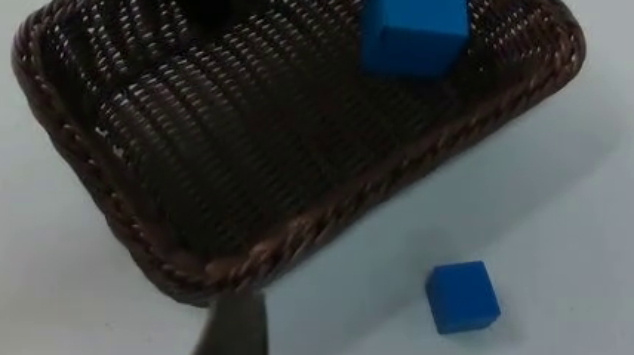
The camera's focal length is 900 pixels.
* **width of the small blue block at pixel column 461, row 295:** 0.035 m
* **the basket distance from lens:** 0.438 m
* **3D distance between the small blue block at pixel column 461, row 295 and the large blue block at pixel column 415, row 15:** 0.162 m
